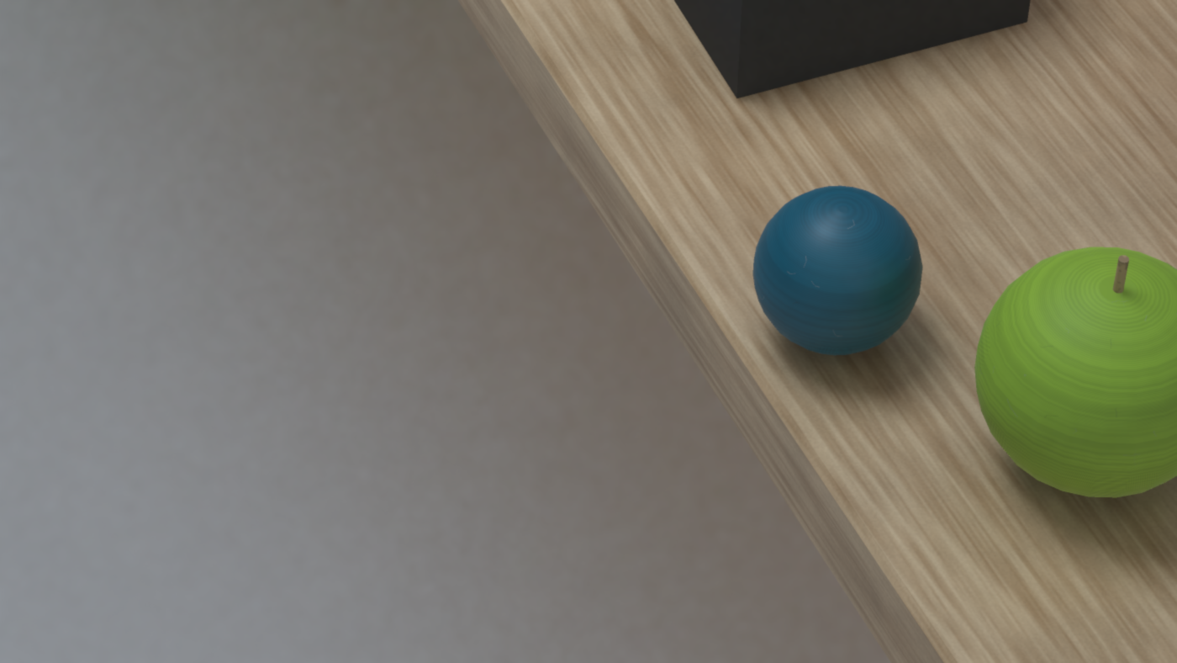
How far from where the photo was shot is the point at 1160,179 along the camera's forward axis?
814 millimetres

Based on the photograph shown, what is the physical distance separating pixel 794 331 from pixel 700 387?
851mm

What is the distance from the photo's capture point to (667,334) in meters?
1.63

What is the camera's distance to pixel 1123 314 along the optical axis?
0.70 metres

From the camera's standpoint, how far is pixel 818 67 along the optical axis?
2.750 feet

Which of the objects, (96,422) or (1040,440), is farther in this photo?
(96,422)

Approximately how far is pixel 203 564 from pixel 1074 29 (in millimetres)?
764

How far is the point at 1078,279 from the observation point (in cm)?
70.9

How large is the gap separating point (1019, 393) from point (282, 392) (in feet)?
3.05

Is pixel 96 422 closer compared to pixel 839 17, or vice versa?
pixel 839 17

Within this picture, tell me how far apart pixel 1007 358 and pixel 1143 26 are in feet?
0.61

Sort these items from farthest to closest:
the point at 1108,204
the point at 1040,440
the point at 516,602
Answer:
the point at 516,602
the point at 1108,204
the point at 1040,440

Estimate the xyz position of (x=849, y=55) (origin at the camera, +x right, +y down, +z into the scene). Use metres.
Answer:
(0.073, -0.077, 0.840)

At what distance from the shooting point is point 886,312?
2.440ft

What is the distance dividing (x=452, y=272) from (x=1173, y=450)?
980 millimetres

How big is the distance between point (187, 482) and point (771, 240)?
0.85m

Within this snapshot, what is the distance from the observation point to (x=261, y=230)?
1681 millimetres

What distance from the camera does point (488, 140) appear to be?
1.73m

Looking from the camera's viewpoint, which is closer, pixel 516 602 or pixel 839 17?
pixel 839 17

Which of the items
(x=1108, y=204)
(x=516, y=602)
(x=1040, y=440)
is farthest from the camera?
(x=516, y=602)

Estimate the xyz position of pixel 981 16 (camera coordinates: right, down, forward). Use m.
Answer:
(0.111, -0.089, 0.849)

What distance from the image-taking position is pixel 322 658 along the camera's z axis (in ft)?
4.83

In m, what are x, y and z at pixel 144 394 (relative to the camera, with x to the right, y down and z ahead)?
(-0.237, 0.033, 1.595)
